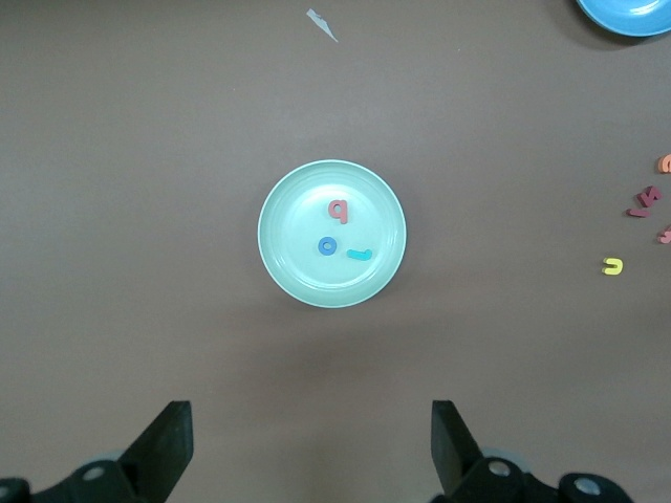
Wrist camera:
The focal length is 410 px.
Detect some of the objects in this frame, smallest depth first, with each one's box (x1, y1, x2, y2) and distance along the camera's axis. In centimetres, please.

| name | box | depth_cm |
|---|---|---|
| pink letter | [328, 200, 348, 224] | 55.6 |
| mint green plate | [258, 160, 407, 308] | 56.2 |

